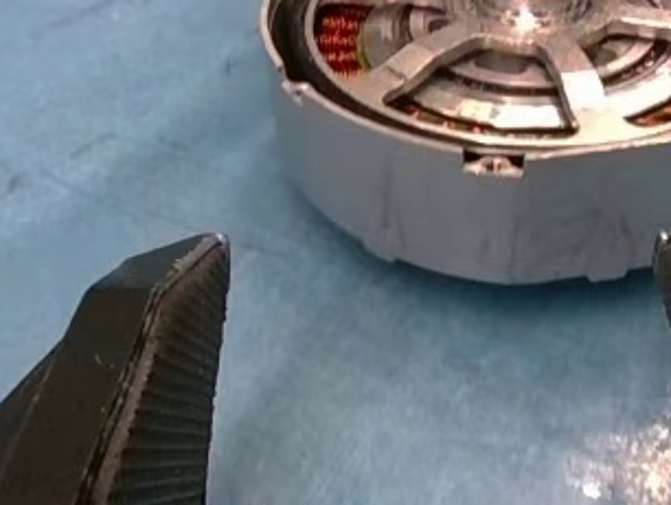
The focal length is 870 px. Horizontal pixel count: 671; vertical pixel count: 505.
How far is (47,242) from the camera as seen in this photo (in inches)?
6.25

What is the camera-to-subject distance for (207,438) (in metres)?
0.104

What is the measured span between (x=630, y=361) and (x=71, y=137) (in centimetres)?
12.1

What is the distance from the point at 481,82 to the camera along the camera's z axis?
13.6cm

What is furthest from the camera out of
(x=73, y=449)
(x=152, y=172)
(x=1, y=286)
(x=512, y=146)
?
(x=152, y=172)

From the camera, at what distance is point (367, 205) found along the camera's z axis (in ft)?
0.442

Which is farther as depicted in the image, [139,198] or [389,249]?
[139,198]

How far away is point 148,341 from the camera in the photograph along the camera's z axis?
0.078m

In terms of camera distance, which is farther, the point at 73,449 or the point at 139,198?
the point at 139,198

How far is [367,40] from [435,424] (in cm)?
6.7

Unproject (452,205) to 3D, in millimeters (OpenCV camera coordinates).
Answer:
(17, -7, 125)

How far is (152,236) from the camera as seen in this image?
0.158 meters

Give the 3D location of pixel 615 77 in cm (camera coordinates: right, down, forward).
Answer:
(4.5, -2.8, 13.5)

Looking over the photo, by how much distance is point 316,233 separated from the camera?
0.156 meters

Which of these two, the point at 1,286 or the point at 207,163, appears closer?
the point at 1,286

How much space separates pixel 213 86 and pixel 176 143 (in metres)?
0.022

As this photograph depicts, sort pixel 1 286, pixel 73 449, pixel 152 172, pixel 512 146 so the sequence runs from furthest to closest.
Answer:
pixel 152 172
pixel 1 286
pixel 512 146
pixel 73 449

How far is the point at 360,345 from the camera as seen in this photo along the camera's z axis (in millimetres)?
136

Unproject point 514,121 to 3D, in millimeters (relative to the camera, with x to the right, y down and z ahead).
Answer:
(27, -20, 129)

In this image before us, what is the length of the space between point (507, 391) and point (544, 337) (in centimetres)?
1.3

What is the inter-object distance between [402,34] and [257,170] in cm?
4.1

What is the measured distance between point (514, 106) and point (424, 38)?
0.072 feet

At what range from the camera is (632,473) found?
0.117m
